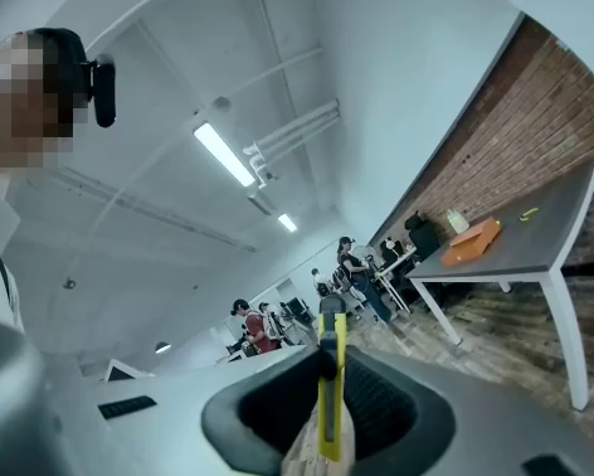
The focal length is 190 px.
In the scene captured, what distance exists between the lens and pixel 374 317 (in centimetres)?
318.5

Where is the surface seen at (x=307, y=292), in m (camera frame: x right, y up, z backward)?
(0.280, -1.547, -5.221)

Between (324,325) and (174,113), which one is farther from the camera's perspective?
(174,113)

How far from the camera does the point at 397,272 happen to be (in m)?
2.72

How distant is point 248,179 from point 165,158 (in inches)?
43.13

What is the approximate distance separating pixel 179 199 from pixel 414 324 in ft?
12.28

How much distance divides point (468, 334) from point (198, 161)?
355.4 cm

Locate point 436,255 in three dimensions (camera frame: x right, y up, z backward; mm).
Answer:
(1028, -111, -1176)

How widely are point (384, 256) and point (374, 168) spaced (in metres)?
1.48

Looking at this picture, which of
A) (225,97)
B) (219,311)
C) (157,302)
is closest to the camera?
(225,97)

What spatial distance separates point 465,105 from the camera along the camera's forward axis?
776 millimetres

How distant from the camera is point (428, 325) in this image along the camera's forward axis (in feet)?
5.42

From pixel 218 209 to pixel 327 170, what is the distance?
7.468 feet

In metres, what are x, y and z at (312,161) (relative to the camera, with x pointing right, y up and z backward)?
(0.258, 1.382, -3.348)

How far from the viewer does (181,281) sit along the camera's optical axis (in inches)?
185.29

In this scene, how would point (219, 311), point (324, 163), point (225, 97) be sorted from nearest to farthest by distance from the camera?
point (225, 97)
point (324, 163)
point (219, 311)

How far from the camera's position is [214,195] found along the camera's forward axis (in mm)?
3153

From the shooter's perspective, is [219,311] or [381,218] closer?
[381,218]

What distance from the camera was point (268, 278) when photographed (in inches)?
215.98

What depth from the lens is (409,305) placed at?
2.55 meters

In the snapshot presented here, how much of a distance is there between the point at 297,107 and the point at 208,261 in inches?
160.80

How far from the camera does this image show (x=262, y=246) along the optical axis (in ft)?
18.82

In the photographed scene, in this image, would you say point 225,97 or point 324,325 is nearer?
point 324,325
